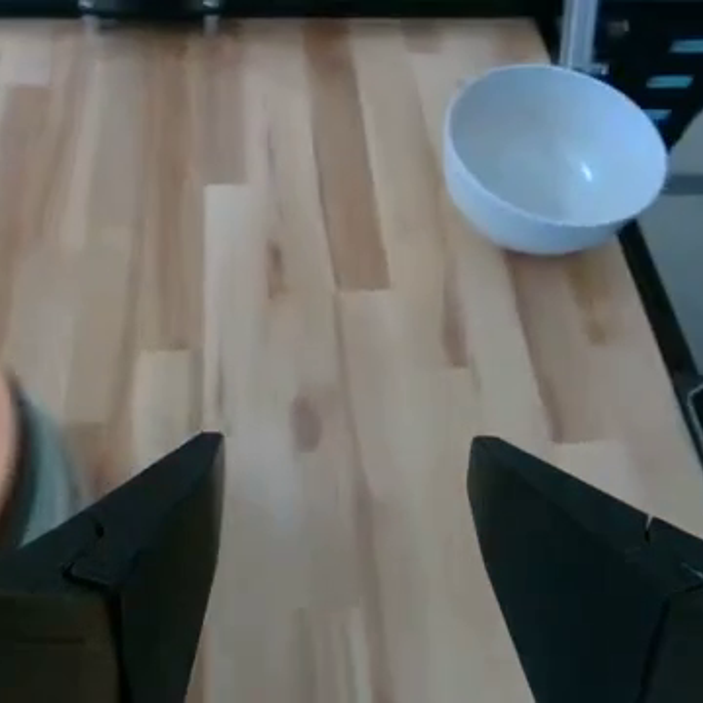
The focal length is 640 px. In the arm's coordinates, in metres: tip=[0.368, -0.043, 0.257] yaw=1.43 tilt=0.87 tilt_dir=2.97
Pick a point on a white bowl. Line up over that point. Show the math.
White bowl: pixel (555, 147)
Going straight down, the gripper lands at: (304, 636)
Offset right in the image ≈ 0.189 m
Offset up in the image ≈ 0.333 m
Image right, in the arm's axes = (cos(yaw), sin(yaw)) = (cos(1.43), sin(1.43)) = (0.140, 0.990)
Image up, in the arm's axes = (-sin(yaw), cos(yaw)) = (-0.990, 0.140)
Move = offset right × image right + offset up × image up = 0.189 × (0.140, 0.990) + 0.333 × (-0.990, 0.140) = (-0.303, 0.234) m
New position = tip + move = (0.368, -0.043) + (-0.303, 0.234) = (0.065, 0.191) m
Distance to move = √((-0.303)² + 0.234²) = 0.383 m
Already lined up (within 0.02 m)? 0.383 ≥ 0.02, so no
